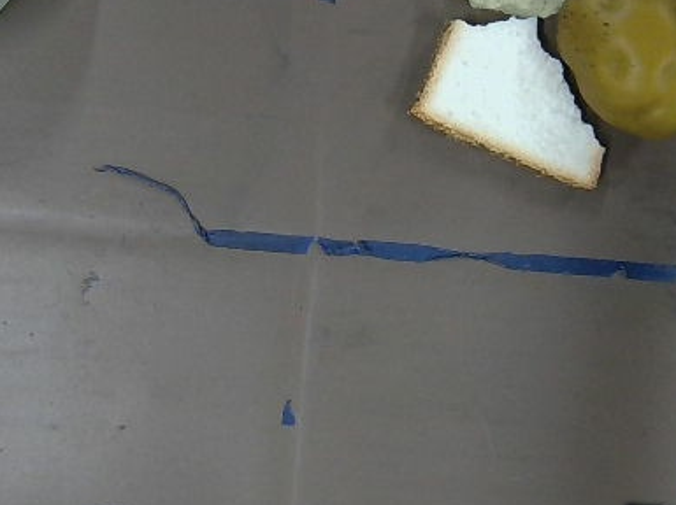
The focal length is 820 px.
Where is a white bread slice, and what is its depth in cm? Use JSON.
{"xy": [494, 93], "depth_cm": 43.9}
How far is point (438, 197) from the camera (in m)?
0.455
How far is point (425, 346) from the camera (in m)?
0.458
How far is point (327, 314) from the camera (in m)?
0.455
